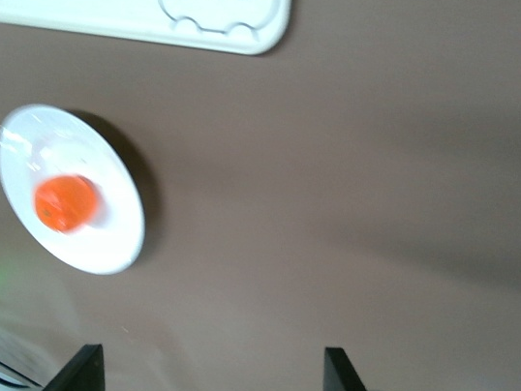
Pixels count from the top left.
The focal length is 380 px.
The real width of the orange is roughly 0.074m.
In this image, the depth of the orange is roughly 0.442m.
The real-world distance between the plate @ column 44, row 142 and the orange @ column 66, row 198 is approximately 0.084m.
